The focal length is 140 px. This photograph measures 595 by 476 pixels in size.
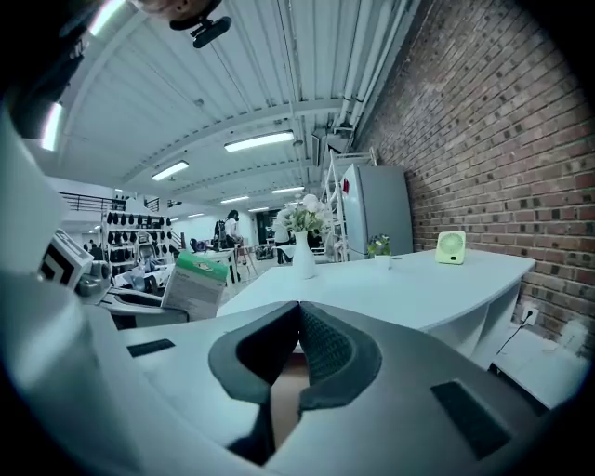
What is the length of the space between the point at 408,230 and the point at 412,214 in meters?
0.192

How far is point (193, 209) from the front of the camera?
13.352 ft

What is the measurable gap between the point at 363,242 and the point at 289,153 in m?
3.149

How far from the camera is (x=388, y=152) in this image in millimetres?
1406

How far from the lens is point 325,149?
277.5 centimetres

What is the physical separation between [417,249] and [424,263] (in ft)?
2.890

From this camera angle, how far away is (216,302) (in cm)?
16.4

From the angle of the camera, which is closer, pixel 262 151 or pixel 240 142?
pixel 240 142

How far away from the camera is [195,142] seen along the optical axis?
2017mm

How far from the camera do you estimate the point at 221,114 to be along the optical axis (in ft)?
5.757

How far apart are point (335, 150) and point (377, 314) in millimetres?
2741

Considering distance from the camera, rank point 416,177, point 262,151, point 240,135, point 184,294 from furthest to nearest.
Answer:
point 262,151
point 240,135
point 416,177
point 184,294

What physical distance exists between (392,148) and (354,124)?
85.3 centimetres

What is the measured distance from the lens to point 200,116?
65.05 inches

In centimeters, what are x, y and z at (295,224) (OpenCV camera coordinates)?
(-0.5, -3.0, 58.4)

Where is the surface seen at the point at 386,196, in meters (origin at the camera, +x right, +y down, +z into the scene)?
(0.840, -0.327, 1.162)

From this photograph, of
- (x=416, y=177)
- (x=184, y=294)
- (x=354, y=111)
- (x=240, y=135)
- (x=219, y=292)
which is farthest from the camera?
(x=240, y=135)

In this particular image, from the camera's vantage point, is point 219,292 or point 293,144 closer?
point 219,292

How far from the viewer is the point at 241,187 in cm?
408.7

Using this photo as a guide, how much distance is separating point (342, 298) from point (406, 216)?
4.121 feet

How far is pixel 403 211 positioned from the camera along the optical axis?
115.0 cm

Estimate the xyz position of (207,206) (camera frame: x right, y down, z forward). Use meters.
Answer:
(-2.837, -0.791, 4.033)

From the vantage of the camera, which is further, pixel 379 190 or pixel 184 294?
pixel 379 190
